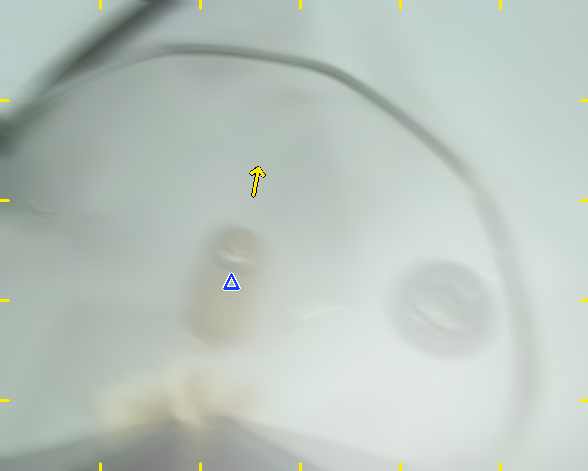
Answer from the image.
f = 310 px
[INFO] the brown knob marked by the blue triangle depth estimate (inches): 7.5
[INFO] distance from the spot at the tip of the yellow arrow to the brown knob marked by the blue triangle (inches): 3.3
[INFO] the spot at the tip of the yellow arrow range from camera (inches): 8.8
